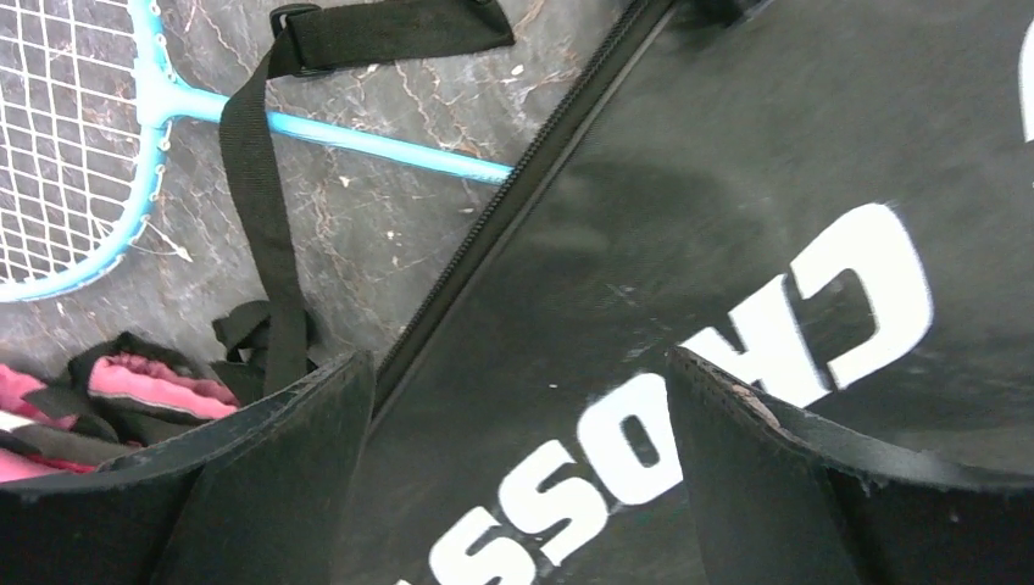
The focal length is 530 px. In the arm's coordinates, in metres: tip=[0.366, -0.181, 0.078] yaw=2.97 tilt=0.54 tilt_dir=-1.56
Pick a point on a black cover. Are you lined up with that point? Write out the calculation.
Black cover: at (766, 200)
Going straight down, the gripper lands at: (528, 319)
Offset right in the picture ≈ 0.071 m
Offset up in the picture ≈ 0.042 m
Picture right, in the arm's axes = (cos(yaw), sin(yaw)) = (cos(2.97), sin(2.97)) = (-0.985, 0.171)
Picture up, in the arm's axes = (-sin(yaw), cos(yaw)) = (-0.171, -0.985)
Move = offset right × picture right + offset up × picture up = 0.071 × (-0.985, 0.171) + 0.042 × (-0.171, -0.985) = (-0.077, -0.029) m
Goal = tip + move = (0.366, -0.181) + (-0.077, -0.029) = (0.289, -0.210) m
Length of the move = √((-0.077)² + (-0.029)²) = 0.082 m
Lined up (within 0.02 m)? 0.082 ≥ 0.02, so no
